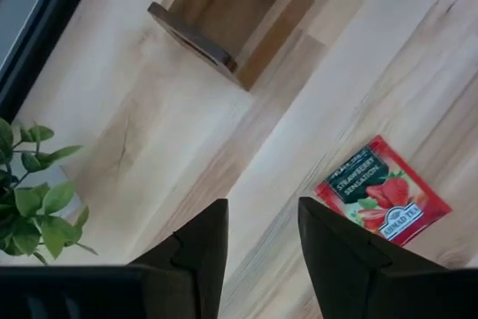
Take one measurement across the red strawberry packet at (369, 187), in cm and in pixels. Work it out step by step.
Real size: about 7.3 cm
Opposite edges: (345, 162), (415, 234)
Size in pixels = sqrt((415 - 345)^2 + (234 - 162)^2) = 100 px
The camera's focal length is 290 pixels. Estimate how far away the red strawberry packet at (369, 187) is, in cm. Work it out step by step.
Distance from the camera = focal length * real size / size in pixels = 290 * 7.3 / 100 = 21.2 cm
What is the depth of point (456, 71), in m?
0.209
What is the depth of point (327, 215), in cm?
8.8
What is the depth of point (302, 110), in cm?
23.3
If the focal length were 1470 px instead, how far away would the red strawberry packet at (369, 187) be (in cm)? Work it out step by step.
Distance from the camera = focal length * real size / size in pixels = 1470 * 7.3 / 100 = 107.3 cm
